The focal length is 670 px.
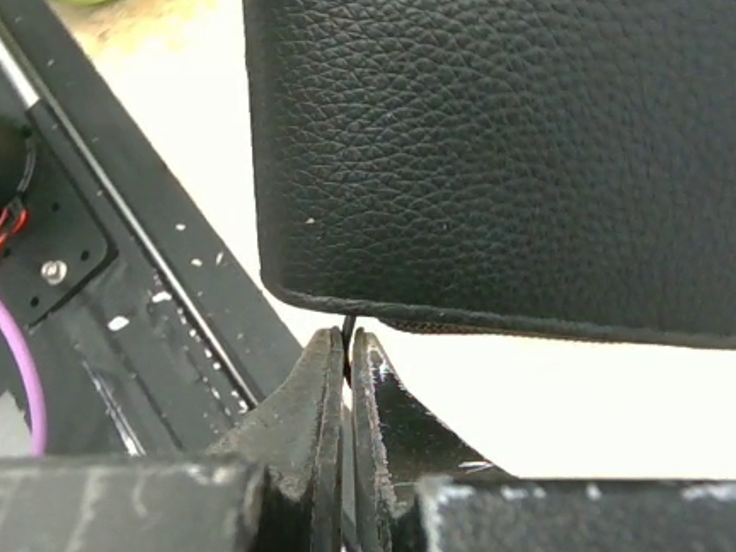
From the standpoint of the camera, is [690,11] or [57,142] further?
[57,142]

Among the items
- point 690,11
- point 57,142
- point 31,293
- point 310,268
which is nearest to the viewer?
point 690,11

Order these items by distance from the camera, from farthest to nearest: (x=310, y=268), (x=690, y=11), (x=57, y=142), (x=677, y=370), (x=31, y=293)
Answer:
(x=57, y=142), (x=31, y=293), (x=677, y=370), (x=310, y=268), (x=690, y=11)

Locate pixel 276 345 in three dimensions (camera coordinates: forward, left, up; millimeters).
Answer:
(344, 47, -35)

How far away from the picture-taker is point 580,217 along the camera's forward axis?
109mm

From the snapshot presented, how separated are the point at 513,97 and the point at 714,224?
0.124 ft

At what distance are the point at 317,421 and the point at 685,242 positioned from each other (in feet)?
0.21

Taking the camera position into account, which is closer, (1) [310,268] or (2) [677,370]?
(1) [310,268]

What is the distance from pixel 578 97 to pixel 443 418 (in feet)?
0.75

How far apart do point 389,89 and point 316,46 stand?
0.01 metres

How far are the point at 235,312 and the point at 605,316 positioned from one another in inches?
10.42

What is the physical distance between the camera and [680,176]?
10.5 centimetres

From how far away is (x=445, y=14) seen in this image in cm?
10.1

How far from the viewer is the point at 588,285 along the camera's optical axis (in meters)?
0.11

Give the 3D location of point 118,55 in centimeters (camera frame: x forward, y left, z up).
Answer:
(41.6, 15.8, 13.9)

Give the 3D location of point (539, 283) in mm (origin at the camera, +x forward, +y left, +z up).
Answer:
(115, -29, -1)

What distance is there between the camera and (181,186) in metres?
0.38

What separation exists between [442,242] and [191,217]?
285mm

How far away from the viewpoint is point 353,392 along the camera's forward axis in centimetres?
10.9

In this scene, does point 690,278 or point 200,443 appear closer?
point 690,278

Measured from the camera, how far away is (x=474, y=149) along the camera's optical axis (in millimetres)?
108

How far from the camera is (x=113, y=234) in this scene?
1.258ft

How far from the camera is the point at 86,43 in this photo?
426 millimetres
